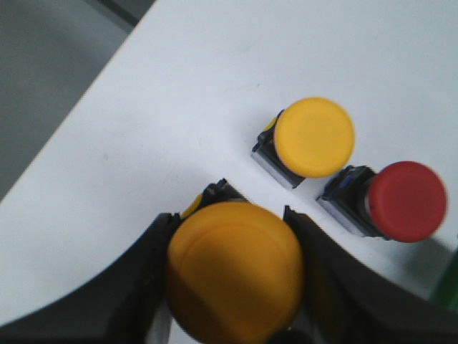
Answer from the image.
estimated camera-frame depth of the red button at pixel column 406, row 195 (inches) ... 7
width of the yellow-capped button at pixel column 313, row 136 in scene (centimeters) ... 4
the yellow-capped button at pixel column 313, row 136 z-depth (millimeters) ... 166
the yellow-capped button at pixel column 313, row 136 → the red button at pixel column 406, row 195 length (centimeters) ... 5
